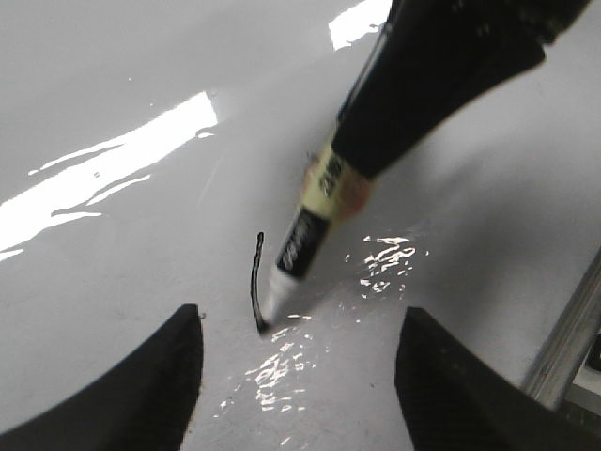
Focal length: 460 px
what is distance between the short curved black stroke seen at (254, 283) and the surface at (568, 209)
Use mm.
202

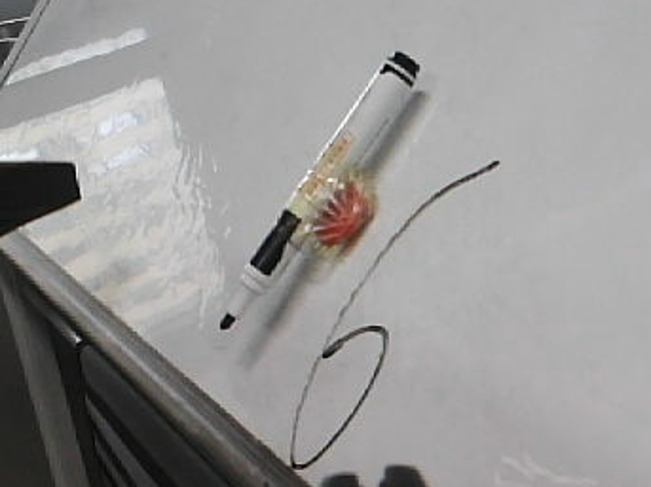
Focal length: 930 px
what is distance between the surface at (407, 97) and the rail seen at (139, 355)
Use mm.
202

